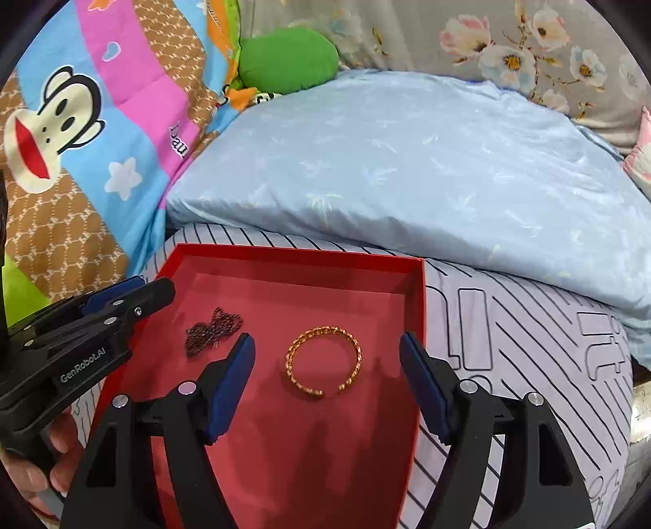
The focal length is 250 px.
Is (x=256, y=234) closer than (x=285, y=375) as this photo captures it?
No

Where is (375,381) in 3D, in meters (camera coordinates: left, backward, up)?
(-0.036, -0.172, -0.079)

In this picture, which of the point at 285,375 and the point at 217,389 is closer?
the point at 217,389

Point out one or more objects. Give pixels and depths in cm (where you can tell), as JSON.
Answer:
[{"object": "colourful monkey-print quilt", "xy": [73, 134]}, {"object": "green cushion", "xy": [289, 61], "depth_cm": 56.6}, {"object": "dark beaded chain", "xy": [212, 331]}, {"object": "red open box", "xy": [301, 255], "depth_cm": 20.3}, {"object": "gold open bangle", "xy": [324, 362]}]

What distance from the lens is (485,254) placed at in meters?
0.20

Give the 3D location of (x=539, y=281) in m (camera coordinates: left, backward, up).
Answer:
(-0.219, -0.191, -0.008)

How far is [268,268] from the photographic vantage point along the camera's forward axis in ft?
0.74

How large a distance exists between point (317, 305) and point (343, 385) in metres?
0.07

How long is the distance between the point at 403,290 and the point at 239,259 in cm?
15.0

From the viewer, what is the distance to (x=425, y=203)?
0.24 metres

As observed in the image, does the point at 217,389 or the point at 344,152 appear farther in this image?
the point at 344,152

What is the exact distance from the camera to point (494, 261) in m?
0.20

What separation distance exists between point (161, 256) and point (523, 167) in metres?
0.54

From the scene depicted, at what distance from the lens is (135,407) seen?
59 mm

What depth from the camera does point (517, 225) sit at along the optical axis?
0.21 meters

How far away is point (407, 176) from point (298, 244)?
0.489 ft

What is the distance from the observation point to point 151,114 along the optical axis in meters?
0.27

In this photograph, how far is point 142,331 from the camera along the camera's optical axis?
0.19m
